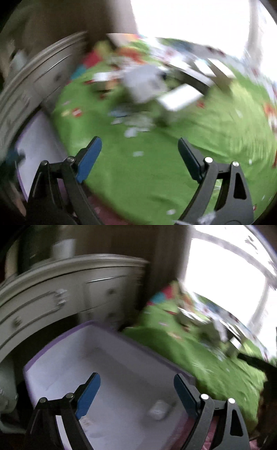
<question>How far does the point at (70,358) lie from the point of view of this shot? A rough figure will do.</question>
<answer>0.27 m.</answer>
<question>Tell me the distance from the camera to the point at (217,382). A rough figure will do.</question>
<answer>0.18 m.</answer>
<question>Depth of the point at (132,292) from the viewer? A rough figure will do.</question>
<answer>0.50 m.</answer>
<question>The point at (135,277) and the purple-rimmed bin at pixel (111,363): distance? A rough figure will do.</question>
<answer>0.42 m.</answer>
<question>distance camera the point at (135,277)
A rough figure will do.</question>
<answer>0.45 m.</answer>
